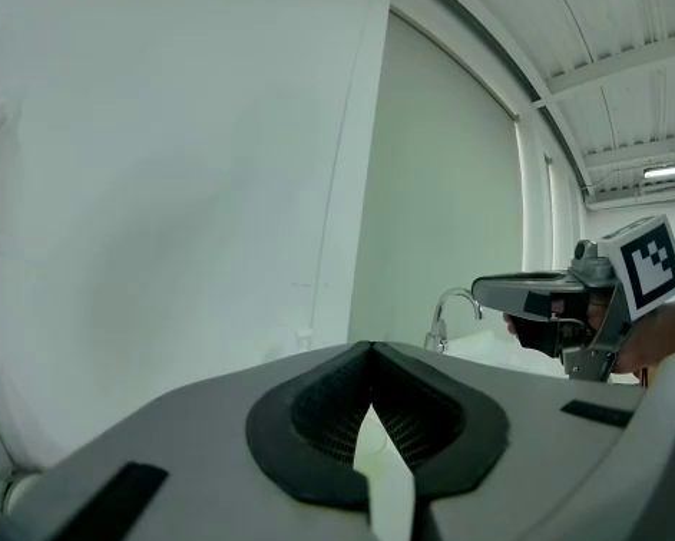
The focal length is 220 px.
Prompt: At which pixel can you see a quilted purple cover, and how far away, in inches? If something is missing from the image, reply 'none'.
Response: none

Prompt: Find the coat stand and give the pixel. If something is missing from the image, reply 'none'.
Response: none

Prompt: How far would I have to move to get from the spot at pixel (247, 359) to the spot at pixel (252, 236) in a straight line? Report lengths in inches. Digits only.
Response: 10.5

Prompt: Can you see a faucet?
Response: Yes

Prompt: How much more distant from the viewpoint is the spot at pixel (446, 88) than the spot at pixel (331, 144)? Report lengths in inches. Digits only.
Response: 13.9

